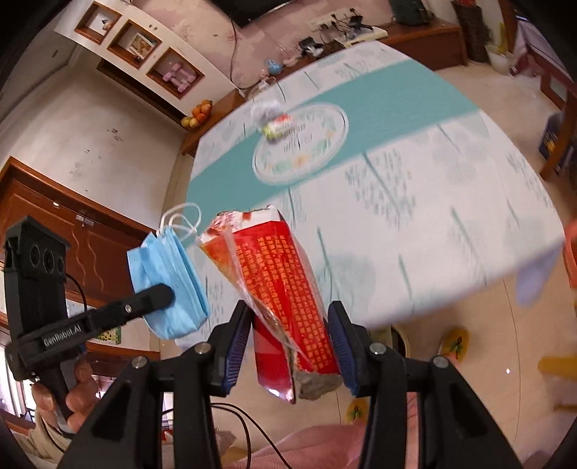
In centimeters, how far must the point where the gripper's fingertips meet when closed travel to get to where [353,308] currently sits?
12.3

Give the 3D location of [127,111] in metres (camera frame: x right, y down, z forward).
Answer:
(-2.132, -1.796, 1.870)

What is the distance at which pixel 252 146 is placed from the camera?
444 mm

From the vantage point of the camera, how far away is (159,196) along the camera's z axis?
7.177ft

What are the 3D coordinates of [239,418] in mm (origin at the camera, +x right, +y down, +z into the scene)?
(-279, 945, 933)

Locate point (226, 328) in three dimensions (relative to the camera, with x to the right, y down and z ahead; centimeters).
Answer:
(-2.8, 3.6, 9.3)

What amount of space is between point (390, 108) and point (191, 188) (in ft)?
1.68

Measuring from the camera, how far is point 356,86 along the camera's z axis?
1.113ft

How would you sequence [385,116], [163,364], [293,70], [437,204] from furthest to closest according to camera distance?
[293,70] > [385,116] > [437,204] > [163,364]

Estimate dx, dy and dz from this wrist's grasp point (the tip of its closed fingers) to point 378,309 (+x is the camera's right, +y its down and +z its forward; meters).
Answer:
(0.092, 0.028, 0.083)

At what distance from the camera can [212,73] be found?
1146mm

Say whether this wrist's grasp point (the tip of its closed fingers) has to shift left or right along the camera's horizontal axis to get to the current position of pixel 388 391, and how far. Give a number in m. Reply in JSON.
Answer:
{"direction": "right", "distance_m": 0.030}

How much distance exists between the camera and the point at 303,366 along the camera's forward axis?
0.314ft

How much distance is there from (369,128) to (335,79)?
219 mm

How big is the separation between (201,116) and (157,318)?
1.50 metres

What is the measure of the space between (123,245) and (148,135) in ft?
5.03

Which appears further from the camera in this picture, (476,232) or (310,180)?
(310,180)

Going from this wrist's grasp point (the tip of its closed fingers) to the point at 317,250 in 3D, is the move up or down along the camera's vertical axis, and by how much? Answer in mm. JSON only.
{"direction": "up", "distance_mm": 33}

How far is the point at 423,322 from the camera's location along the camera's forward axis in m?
0.68

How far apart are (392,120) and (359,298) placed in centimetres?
26.9

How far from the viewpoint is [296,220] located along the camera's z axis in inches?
12.18

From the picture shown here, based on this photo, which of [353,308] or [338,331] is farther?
[353,308]

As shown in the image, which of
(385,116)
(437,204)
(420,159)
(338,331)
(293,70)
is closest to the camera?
(338,331)

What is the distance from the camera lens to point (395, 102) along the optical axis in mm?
278

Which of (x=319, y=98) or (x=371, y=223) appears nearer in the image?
(x=371, y=223)

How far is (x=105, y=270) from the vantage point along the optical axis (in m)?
1.51

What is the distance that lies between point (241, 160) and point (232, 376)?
0.46 m
